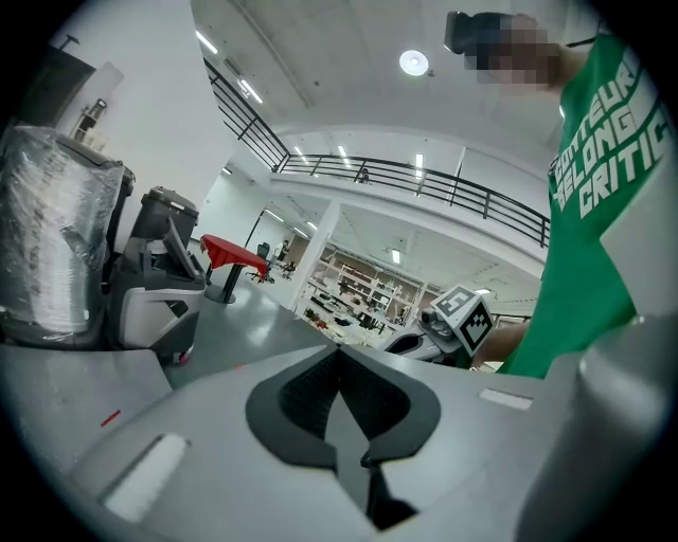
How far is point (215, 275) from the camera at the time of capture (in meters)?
2.457

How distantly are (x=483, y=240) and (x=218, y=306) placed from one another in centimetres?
372.9

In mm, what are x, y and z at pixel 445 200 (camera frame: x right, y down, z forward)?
(1831, -1131, 2401)

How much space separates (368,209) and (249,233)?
4022mm

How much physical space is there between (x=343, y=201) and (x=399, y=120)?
93.26 inches

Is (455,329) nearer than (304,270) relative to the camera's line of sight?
Yes

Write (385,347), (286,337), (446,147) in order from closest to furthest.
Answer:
(385,347)
(286,337)
(446,147)

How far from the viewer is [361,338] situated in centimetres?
242.7

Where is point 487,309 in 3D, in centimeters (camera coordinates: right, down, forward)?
(21.5, 6.5, 18.2)

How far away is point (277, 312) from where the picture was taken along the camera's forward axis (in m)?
2.532

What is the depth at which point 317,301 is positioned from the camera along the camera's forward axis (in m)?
3.079

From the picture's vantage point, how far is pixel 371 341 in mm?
2424

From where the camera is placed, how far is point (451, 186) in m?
2.402

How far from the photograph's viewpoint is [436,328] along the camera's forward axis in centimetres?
21.7

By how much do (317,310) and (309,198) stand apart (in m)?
2.387

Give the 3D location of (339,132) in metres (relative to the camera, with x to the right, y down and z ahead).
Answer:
(-0.021, -4.699, 4.746)

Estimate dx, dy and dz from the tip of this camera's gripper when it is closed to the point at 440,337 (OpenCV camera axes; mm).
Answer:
(142, 55, 98)

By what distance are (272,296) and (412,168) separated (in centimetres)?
385.1

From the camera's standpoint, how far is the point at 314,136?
5.245 metres

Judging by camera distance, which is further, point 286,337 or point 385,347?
point 286,337

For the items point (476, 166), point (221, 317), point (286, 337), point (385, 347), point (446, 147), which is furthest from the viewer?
point (446, 147)

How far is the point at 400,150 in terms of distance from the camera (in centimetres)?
435.6

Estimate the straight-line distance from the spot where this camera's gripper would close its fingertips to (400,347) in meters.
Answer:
0.186

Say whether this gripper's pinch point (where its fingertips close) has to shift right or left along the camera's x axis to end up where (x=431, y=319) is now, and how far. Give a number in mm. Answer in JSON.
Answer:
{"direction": "right", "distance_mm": 141}

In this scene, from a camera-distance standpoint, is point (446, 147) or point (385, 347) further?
point (446, 147)

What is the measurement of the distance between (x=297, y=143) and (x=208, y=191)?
613.8 centimetres

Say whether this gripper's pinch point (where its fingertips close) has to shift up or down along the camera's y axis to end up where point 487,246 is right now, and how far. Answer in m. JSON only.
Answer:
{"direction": "up", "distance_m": 0.334}
